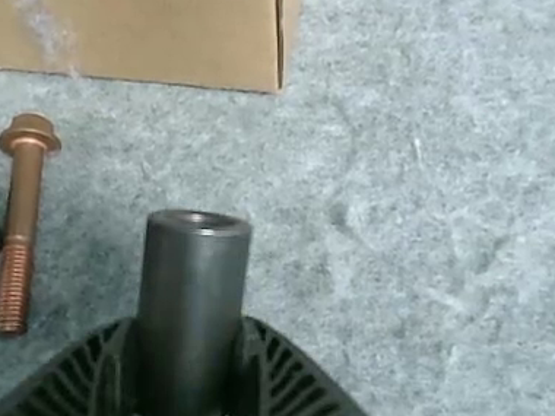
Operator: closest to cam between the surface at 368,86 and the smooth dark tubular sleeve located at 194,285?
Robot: smooth dark tubular sleeve located at 194,285
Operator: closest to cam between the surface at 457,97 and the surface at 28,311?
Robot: surface at 28,311
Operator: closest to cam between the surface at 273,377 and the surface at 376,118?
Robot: surface at 273,377
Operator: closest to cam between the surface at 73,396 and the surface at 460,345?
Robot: surface at 73,396
